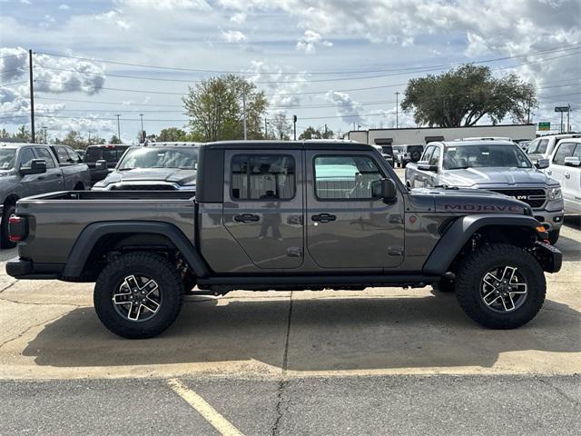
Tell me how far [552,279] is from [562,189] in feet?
15.8

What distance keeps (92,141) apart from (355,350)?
78603 millimetres

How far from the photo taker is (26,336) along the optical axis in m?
5.67

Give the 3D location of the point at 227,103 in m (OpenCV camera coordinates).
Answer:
(-5.73, -10.42, 51.34)

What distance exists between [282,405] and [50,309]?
3.79 metres

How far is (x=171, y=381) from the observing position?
4496 mm

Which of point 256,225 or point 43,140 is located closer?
point 256,225

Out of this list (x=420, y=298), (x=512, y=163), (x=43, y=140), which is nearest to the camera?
(x=420, y=298)

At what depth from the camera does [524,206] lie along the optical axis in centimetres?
566

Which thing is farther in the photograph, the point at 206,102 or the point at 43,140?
the point at 43,140

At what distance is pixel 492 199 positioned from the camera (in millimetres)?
5621

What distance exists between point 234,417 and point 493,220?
10.2 ft

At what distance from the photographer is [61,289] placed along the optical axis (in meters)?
7.53

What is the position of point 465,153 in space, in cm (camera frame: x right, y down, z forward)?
(329, -122, 1066)

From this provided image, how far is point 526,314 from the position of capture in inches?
216

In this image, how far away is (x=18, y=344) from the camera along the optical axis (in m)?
5.43

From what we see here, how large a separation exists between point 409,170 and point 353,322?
7.61m

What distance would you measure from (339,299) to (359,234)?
1.59 metres

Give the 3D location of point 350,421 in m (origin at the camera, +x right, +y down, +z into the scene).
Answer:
(0.40, 1.35, 3.75)

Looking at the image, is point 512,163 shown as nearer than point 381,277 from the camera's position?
No

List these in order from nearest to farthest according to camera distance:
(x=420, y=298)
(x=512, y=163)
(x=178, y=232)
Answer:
(x=178, y=232)
(x=420, y=298)
(x=512, y=163)

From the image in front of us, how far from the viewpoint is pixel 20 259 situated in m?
5.41

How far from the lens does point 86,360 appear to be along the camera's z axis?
16.4ft
